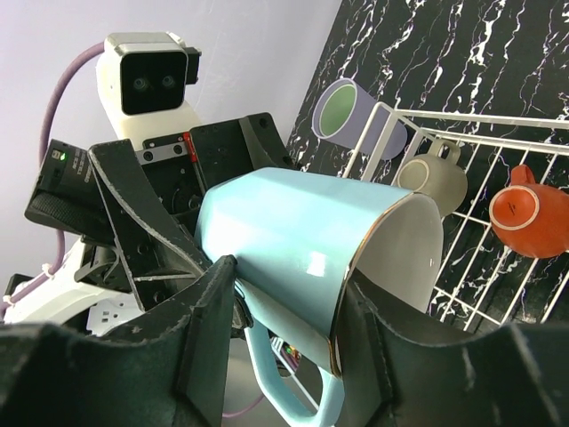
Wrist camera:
(1) If the image gets a direction arrow showing which way the cup must move to reach the gripper, does it point right or left?
Solution: left
(2) In 'from the camera, the light blue mug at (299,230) is on the ___ of the cup', which option is correct, left or right?
Solution: left
